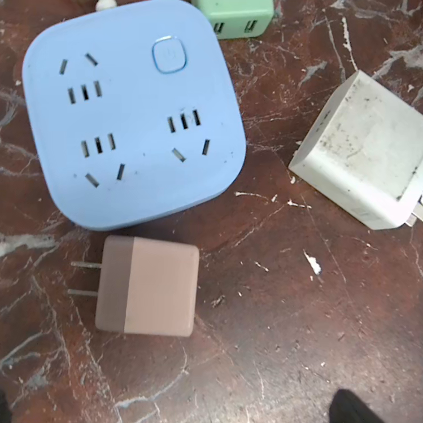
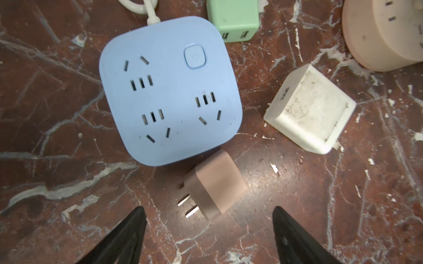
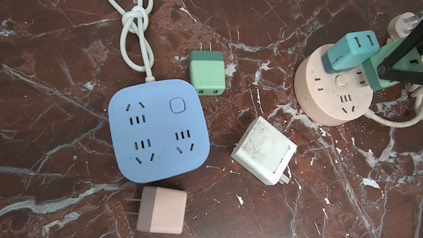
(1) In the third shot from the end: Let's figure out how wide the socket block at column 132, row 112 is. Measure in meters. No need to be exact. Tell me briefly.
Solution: The socket block at column 132, row 112: about 0.10 metres.
